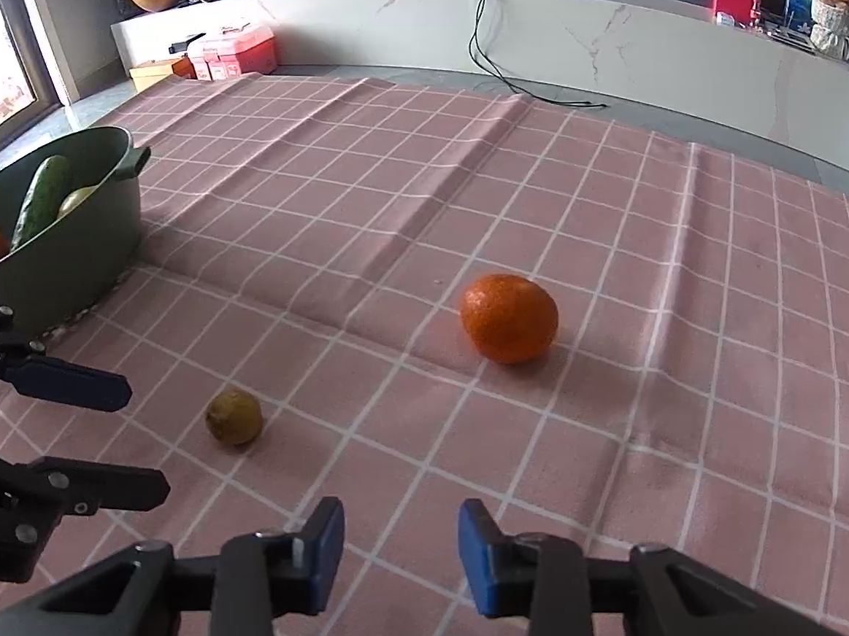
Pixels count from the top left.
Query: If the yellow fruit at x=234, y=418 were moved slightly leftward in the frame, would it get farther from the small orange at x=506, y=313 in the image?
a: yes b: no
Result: a
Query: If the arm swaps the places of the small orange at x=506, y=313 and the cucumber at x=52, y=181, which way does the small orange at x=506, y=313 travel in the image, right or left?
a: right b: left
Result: b
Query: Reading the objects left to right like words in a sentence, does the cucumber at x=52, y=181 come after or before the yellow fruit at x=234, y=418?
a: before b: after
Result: a
